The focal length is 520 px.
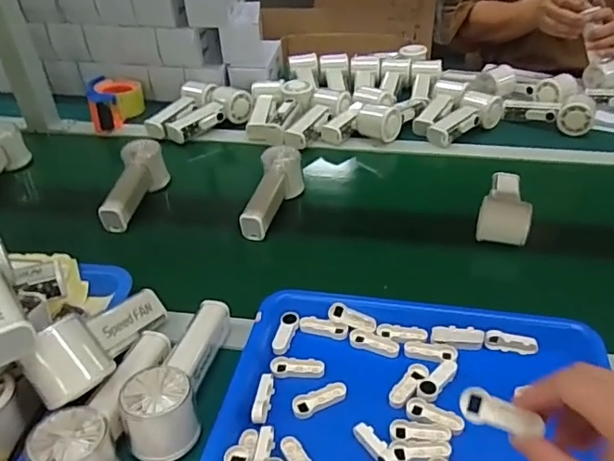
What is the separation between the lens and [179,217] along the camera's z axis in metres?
0.783

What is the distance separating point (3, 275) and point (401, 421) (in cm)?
35.3

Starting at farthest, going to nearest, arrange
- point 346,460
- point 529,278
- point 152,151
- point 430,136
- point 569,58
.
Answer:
point 569,58 > point 430,136 > point 152,151 > point 529,278 > point 346,460

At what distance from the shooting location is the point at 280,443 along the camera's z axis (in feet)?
1.395

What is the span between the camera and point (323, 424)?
17.47 inches

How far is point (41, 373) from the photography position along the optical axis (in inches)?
16.12

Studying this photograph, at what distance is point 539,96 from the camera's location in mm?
923

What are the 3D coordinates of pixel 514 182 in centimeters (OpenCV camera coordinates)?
(28.8, -6.6, 71.0)

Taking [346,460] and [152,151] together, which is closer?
[346,460]

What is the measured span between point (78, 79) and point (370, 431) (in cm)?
91.3

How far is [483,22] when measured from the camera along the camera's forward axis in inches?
47.13

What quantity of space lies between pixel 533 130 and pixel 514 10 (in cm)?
39.6

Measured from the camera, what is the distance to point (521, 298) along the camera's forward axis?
64.4cm

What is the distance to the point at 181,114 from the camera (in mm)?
926

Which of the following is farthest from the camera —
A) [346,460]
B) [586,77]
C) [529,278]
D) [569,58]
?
[569,58]

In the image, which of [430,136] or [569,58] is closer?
[430,136]

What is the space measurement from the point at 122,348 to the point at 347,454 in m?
0.222

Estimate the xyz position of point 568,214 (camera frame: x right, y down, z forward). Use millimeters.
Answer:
(363, -22, 700)

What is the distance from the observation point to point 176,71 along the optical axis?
1001 millimetres

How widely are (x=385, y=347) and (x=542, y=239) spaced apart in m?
0.316

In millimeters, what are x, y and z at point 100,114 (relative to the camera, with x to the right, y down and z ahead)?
(-343, -192, 904)

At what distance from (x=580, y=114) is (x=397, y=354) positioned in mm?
593

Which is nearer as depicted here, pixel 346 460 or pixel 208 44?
pixel 346 460
